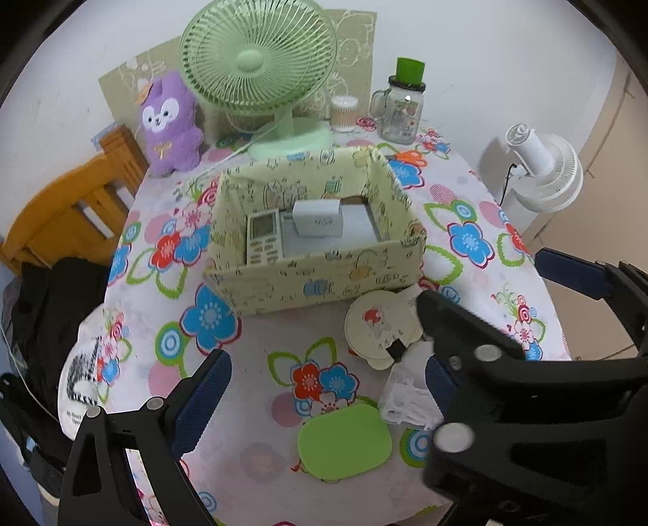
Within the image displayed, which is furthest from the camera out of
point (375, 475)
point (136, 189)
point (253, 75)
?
point (136, 189)

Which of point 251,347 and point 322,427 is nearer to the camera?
point 322,427

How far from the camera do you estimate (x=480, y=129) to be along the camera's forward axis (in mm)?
559

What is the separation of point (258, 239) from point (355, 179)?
0.149m

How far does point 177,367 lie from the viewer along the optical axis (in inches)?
9.83

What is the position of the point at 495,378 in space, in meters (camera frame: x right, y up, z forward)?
(0.039, -0.022, 0.045)

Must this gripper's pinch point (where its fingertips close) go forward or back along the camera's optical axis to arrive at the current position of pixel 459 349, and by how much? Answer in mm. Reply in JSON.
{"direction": "back", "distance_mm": 63}

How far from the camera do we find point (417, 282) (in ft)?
0.982

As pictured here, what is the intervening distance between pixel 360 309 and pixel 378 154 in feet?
0.613

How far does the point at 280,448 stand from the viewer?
21.2 cm

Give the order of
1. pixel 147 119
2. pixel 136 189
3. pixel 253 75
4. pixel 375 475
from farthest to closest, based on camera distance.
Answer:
1. pixel 136 189
2. pixel 147 119
3. pixel 253 75
4. pixel 375 475

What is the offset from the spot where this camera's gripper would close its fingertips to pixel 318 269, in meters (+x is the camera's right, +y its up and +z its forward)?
(-0.007, 0.046, 0.078)

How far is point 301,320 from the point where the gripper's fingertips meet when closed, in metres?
0.151

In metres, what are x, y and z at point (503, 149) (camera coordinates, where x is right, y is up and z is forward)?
(0.637, 0.479, 0.631)

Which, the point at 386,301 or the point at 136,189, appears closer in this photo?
the point at 386,301

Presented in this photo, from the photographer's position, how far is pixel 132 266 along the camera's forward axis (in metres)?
0.318

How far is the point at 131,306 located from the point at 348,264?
0.321 metres

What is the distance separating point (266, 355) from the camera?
26.0cm

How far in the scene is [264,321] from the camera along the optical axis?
278mm

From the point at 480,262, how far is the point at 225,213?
342mm

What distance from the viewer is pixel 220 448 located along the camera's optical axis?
0.209 meters

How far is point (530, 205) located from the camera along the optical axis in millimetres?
545

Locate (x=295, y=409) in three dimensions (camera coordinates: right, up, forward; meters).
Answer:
(-0.032, -0.132, 0.233)

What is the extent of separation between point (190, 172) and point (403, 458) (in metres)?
0.590

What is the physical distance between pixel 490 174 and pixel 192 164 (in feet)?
3.208

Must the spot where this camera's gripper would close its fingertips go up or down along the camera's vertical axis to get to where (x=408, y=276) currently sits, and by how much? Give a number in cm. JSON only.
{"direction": "up", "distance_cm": 4.1}

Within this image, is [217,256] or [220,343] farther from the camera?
[220,343]
